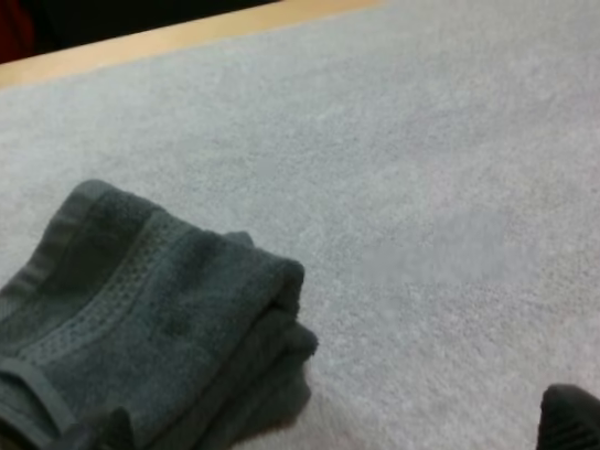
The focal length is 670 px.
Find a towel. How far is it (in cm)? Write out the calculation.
Pixel: (141, 311)
Edge pixels: (22, 269), (273, 426)
Apparent span = sqrt((273 - 22)**2 + (426 - 269)**2) = 296 px
True span ~ 16.8 cm
Distance = focal length * true span / apparent span = 670 * 16.8 / 296 = 38.0 cm
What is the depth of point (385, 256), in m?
0.44
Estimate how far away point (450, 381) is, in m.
0.37
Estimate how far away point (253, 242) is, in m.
0.47
